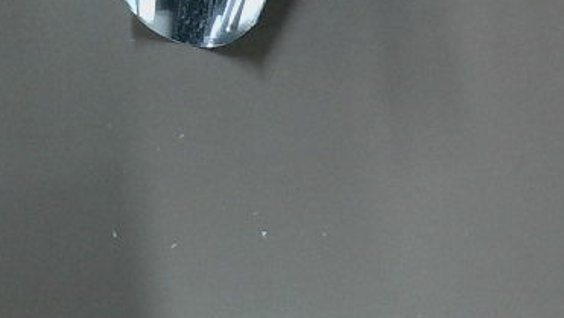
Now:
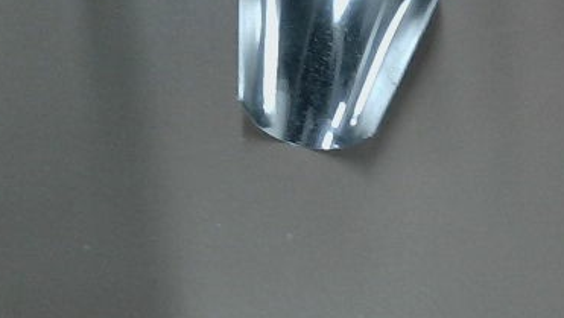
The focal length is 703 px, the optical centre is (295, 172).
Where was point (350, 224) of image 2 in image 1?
[241, 123]
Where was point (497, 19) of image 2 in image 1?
out of view
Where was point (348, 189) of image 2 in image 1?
[239, 88]
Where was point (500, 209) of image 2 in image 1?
[391, 105]
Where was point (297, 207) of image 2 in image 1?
[187, 107]
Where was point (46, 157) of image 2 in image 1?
out of view
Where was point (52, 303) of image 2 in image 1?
out of view
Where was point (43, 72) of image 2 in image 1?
out of view
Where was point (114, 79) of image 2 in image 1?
out of view
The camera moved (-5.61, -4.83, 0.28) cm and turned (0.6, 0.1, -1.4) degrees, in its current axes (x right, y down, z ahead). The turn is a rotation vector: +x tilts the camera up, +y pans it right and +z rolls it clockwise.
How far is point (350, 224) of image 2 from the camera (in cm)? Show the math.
Same point in image 1: (241, 123)
Lens distortion: small
Corrected for the turn = (241, 123) rotated by (-0.6, -0.1, 1.4) degrees = (241, 129)
Disparity in x = 241 - 350 = -109 px
Pixels from centre = 241 - 295 = -54 px
Depth = (focal length · move right - pixels from centre · move ahead) / disparity = (703 · (-5.61) - (-54) · 0.28) / (-109) = (-3943.83 - (-15.12)) / (-109) = -3928.71 / (-109) = 36.0 cm
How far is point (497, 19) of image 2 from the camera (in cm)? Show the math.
Same point in image 1: out of view, so can't triangulate
Depth by eye ≈ 36.3 cm
